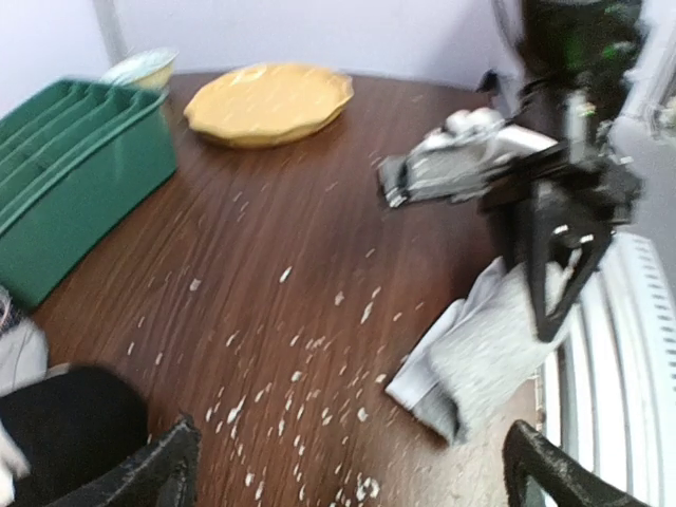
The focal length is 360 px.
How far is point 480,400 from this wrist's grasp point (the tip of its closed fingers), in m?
0.097

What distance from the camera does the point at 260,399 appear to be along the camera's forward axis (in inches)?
7.75

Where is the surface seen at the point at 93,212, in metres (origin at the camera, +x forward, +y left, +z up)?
(0.247, 0.216, 0.043)

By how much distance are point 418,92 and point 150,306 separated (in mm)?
408

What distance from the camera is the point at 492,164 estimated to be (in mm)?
168

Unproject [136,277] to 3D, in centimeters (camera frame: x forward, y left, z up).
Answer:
(24.8, 16.8, -1.1)

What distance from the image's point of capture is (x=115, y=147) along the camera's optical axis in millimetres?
238

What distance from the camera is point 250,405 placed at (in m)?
0.194

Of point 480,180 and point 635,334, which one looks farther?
point 635,334

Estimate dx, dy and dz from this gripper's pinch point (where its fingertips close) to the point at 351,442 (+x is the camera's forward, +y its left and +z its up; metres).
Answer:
(0.089, -0.001, -0.048)

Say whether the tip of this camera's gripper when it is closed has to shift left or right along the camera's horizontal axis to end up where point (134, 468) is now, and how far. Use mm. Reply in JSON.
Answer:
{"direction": "left", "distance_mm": 51}

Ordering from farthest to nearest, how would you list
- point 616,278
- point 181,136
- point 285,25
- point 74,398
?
1. point 285,25
2. point 181,136
3. point 616,278
4. point 74,398

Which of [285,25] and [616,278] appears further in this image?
[285,25]

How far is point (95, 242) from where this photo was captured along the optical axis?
264 millimetres

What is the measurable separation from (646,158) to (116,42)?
957 mm

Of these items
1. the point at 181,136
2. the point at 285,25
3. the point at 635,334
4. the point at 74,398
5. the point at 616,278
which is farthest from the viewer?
the point at 285,25

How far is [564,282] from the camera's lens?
17.4cm

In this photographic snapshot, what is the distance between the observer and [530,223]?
166 millimetres

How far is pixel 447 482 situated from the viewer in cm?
16.7

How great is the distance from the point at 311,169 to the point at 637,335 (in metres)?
0.322

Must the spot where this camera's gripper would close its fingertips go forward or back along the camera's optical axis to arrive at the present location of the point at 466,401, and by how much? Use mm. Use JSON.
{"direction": "forward", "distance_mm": 68}

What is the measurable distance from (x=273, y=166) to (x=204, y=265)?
4.91 inches

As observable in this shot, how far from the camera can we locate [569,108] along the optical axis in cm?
16.6

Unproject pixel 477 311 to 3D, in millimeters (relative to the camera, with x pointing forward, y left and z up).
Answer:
(190, -73, -27)

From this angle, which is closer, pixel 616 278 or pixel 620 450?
pixel 620 450

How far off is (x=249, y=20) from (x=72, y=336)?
538mm

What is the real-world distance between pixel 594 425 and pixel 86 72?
87.3cm
